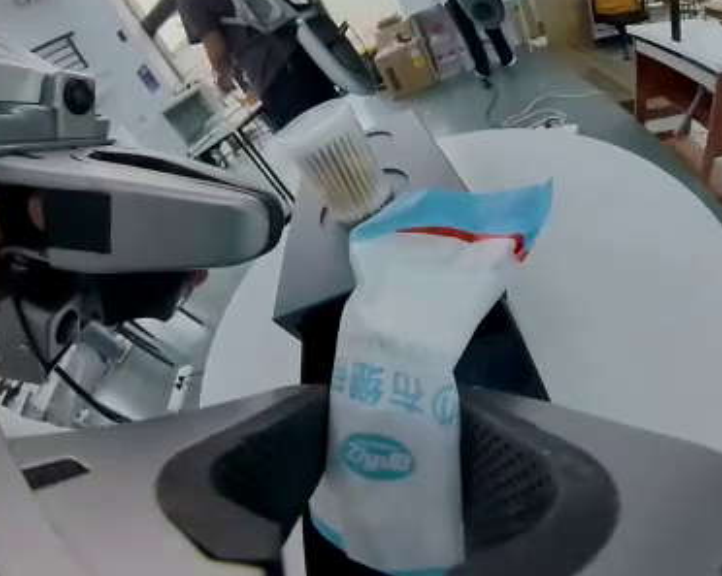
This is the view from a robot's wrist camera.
camera depth of the spot at pixel 637,239	17.5 cm
the spot at pixel 235,204 vs the spot at pixel 612,103 farther	the spot at pixel 612,103
closest to lens, the spot at pixel 369,32 or the spot at pixel 140,256	the spot at pixel 140,256
closer one (the spot at pixel 210,379, the spot at pixel 138,72)	the spot at pixel 210,379
distance the spot at pixel 637,239 to the spot at pixel 235,204	27.3 cm
true distance the spot at pixel 210,379 to the spot at pixel 140,256	27.8 cm
